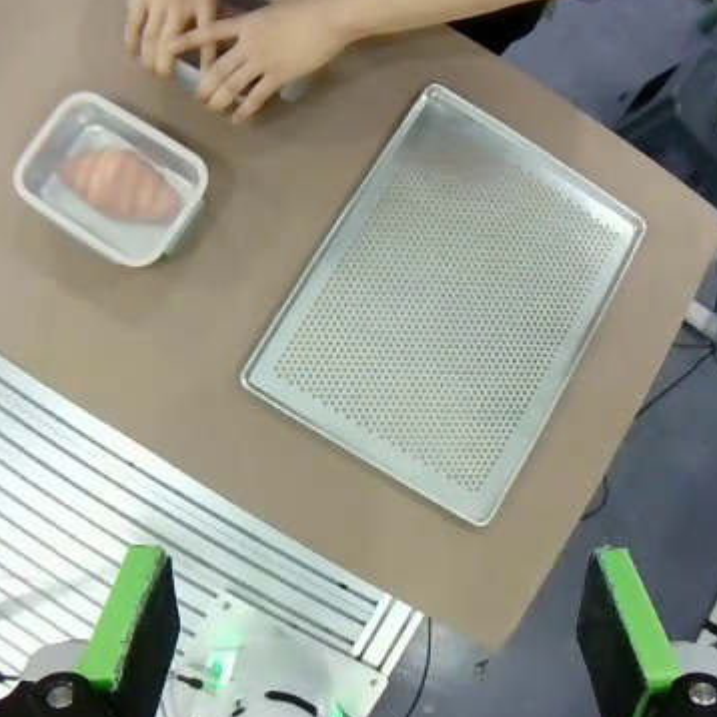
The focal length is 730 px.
Dragging the croissant to the right in the image: away from the centre or toward the centre?
a: toward the centre
b: away from the centre
a: toward the centre
Suppose the image is mirrored so that its top and bottom trade places. Is the croissant then on the left or right side?
a: right
b: left
b: left
